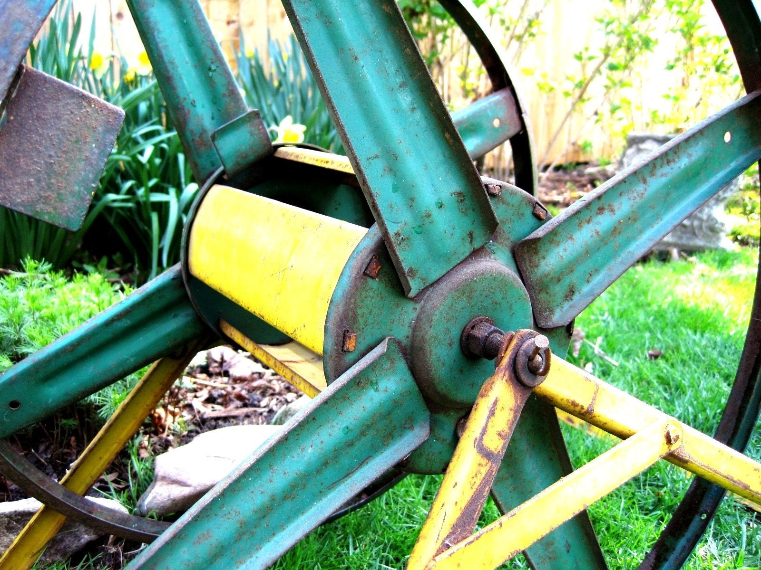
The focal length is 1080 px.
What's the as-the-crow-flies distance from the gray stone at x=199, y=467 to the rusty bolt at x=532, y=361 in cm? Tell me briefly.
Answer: Estimated: 51.7 cm.
